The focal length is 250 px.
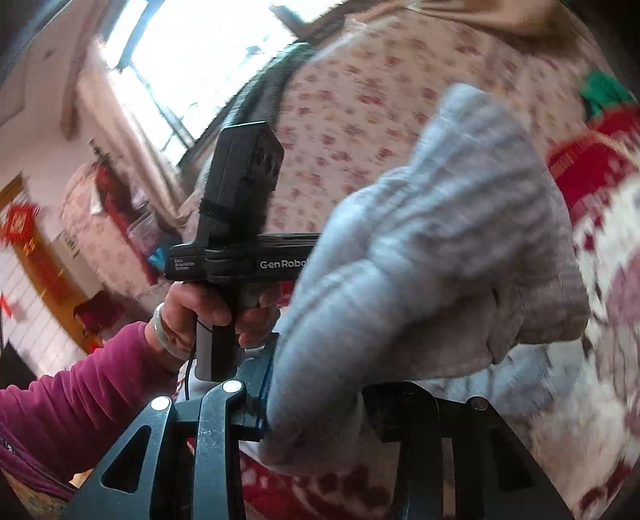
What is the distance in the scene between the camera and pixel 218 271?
13.8 centimetres

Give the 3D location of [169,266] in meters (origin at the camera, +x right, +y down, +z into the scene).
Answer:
(-0.102, -0.005, 0.148)

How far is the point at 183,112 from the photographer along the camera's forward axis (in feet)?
3.600

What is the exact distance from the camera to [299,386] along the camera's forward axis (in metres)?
0.062

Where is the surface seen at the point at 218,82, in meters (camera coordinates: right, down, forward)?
(-0.565, -1.105, 1.003)

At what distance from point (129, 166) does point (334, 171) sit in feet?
4.009

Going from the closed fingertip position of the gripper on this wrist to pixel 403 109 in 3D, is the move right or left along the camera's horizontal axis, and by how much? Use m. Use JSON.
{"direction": "right", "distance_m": 0.183}

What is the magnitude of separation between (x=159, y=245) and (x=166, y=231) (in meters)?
0.106

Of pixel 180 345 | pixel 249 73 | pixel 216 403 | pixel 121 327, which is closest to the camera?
pixel 216 403

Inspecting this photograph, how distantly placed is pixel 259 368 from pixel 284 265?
0.203ft

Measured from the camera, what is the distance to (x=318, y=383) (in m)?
0.060

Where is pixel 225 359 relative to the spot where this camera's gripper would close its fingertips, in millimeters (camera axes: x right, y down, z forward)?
(-74, 31, 50)

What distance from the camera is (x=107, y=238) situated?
1.268 meters

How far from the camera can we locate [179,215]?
108.5cm

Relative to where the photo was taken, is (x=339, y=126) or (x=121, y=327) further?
(x=121, y=327)

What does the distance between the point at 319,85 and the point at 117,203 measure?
1.347 meters

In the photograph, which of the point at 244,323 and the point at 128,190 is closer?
the point at 244,323

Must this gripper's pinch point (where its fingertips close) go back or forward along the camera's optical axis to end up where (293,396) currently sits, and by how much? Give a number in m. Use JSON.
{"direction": "back", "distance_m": 0.066}

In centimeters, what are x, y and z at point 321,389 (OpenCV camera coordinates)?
(0.1, 3.1, 6.0)

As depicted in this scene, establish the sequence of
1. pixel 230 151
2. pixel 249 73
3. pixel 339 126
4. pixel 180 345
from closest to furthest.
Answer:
pixel 230 151 → pixel 180 345 → pixel 339 126 → pixel 249 73

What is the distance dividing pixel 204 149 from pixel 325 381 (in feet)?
4.488

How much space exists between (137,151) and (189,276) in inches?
52.05

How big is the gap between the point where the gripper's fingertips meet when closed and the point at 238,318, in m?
0.073

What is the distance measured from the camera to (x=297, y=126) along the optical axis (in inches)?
21.83

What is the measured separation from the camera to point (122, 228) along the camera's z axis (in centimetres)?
106.4

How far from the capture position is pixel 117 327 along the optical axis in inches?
50.44

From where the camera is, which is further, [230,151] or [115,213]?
[115,213]
